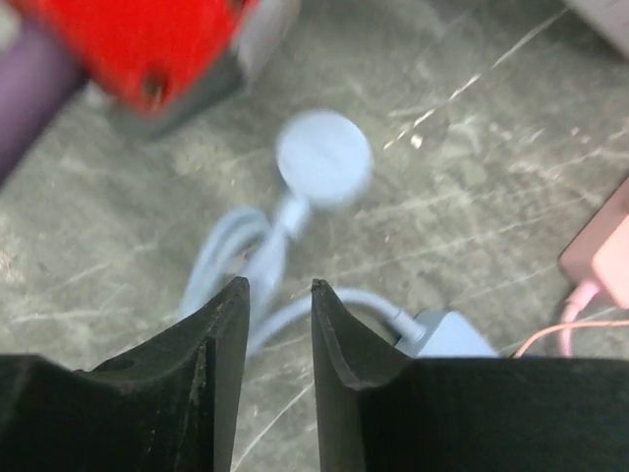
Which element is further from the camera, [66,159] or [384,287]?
[384,287]

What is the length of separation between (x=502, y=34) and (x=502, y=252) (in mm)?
138

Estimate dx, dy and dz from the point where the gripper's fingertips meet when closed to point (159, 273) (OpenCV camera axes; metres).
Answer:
(-0.065, 0.001, 0.059)

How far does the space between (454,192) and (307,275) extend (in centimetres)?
10.5

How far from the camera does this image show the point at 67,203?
19.5 cm

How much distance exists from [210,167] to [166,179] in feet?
0.075

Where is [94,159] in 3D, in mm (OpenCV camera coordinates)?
(-106, -37, 199)

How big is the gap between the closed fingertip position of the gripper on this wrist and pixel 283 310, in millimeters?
82

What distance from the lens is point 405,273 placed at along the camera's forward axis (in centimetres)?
25.1

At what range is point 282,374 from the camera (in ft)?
0.747

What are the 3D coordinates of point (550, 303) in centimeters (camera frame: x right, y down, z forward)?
(15.5, 4.4, 28.5)

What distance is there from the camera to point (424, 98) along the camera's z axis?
256 millimetres

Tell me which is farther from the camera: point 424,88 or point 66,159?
point 424,88

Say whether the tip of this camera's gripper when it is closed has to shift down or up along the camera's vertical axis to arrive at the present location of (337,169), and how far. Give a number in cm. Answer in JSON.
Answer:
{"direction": "up", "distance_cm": 5.1}

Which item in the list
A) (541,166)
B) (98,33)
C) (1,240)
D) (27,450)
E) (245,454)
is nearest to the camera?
(27,450)

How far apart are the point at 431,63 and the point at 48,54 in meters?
0.236

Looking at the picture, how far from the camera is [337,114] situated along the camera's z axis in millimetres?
238

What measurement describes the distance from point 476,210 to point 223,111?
0.532ft

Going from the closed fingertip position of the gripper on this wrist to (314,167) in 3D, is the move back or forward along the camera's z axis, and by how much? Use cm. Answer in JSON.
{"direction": "forward", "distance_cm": 6.3}

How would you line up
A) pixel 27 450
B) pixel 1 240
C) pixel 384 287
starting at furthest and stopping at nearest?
pixel 384 287 → pixel 1 240 → pixel 27 450

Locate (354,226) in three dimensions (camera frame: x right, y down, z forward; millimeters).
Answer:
(22, -5, 241)

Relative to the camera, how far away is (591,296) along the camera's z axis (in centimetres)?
27.2

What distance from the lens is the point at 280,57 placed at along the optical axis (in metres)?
0.229

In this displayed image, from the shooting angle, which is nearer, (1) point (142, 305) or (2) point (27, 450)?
(2) point (27, 450)

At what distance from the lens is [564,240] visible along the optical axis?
290 mm

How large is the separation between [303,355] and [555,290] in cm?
17.6

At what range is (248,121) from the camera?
0.731 feet
